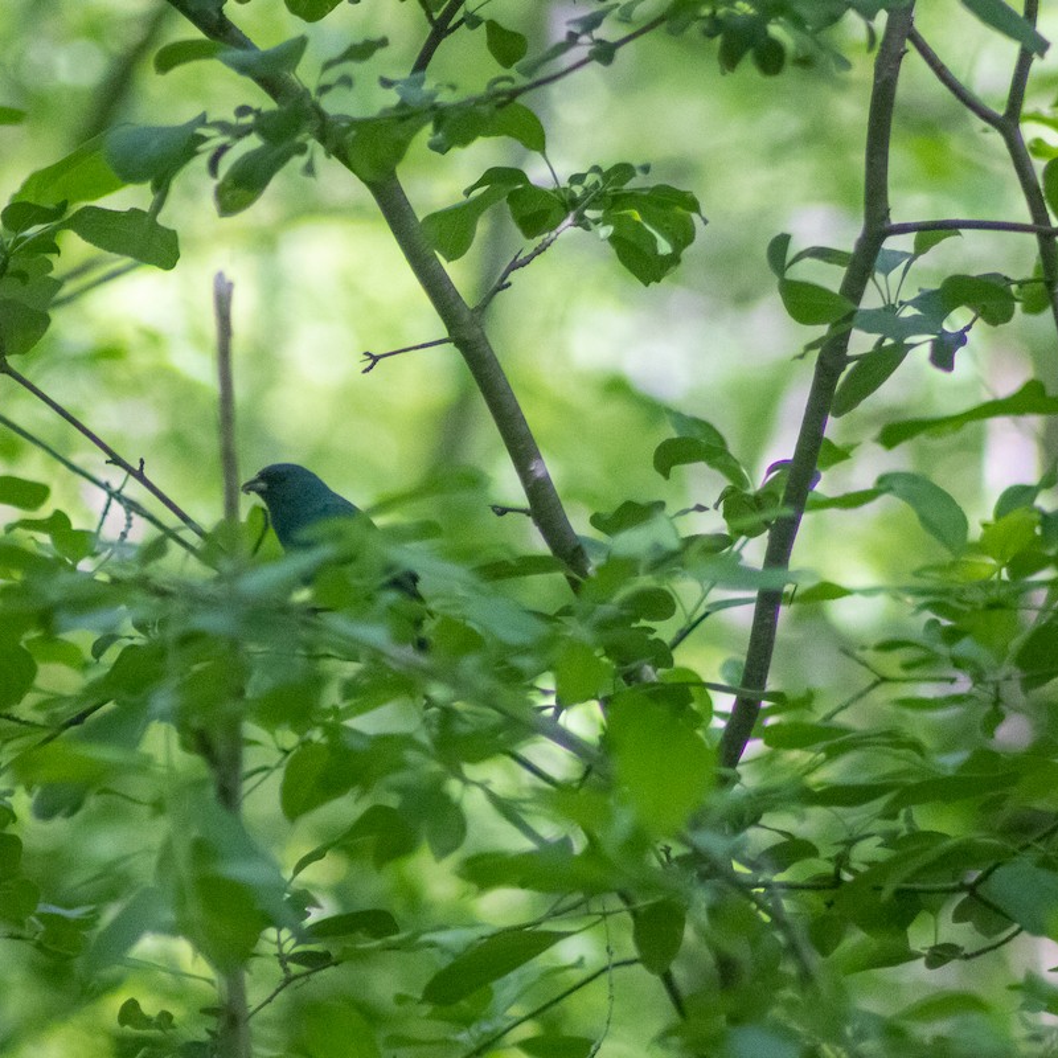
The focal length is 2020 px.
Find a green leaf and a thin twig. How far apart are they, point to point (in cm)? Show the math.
Green leaf: pixel (977, 413), depth ~ 135.5 cm
Thin twig: pixel (820, 389), depth ~ 136.3 cm
Gap in the image plane ~ 10.5 cm
Depth gap = 136.3 - 135.5 = 0.8 cm
Total distance = sqrt(gap in the image plane**2 + depth gap**2) = sqrt(10.5**2 + 0.8**2) = 10.5 cm
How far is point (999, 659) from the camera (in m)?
1.330
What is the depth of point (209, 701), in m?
0.977
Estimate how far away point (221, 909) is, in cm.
90.9
